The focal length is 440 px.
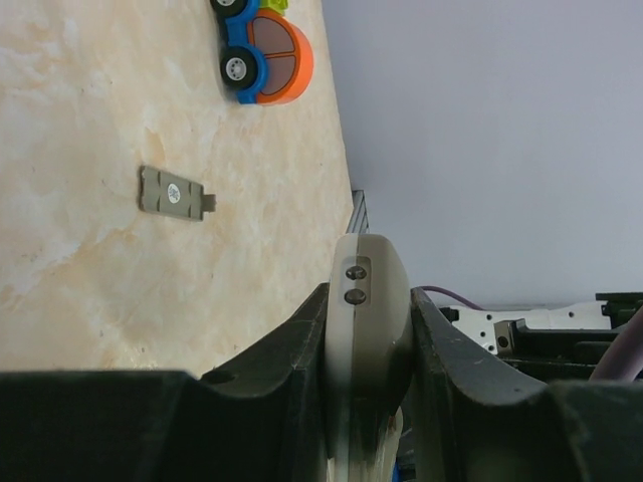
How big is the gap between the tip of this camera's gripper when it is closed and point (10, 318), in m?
0.129

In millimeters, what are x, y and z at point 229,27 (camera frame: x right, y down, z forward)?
(-63, -147, 307)

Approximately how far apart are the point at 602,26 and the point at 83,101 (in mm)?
648

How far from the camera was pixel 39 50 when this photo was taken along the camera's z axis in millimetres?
180

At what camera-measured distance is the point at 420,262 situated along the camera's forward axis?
33.44 inches

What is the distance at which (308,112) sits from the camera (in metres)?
0.507

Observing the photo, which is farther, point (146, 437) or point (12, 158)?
point (12, 158)

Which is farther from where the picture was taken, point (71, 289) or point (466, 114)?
point (466, 114)

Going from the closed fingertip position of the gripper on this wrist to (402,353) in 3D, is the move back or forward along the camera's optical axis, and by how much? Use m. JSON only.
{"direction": "back", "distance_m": 0.049}

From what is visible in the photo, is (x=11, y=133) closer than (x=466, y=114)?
Yes

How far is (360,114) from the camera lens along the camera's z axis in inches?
27.98

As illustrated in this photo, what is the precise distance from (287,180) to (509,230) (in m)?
0.499

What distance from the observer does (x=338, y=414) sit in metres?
0.099

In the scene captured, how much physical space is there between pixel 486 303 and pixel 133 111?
79.9cm

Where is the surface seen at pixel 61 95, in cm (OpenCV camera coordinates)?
(-10.6, -6.0, 19.0)

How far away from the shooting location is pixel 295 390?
2.76 inches

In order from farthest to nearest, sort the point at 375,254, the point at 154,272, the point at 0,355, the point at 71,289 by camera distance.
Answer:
the point at 154,272 → the point at 71,289 → the point at 0,355 → the point at 375,254

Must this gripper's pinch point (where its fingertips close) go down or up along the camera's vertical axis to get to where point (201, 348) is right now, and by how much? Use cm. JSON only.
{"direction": "down", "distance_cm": 4.9}

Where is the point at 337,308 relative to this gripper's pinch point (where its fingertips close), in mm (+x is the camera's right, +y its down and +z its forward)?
(-13, -3, -44)

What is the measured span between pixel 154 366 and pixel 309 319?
6.36 inches

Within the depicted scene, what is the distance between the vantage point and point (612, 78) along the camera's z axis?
58.5cm

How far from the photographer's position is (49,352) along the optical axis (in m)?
0.181

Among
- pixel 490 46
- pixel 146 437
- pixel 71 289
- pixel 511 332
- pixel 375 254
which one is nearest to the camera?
pixel 146 437

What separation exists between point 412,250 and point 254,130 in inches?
21.15

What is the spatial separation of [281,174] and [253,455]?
1.244ft

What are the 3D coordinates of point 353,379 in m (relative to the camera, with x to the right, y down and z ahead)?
(0.007, 0.030, 0.095)

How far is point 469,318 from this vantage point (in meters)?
0.502
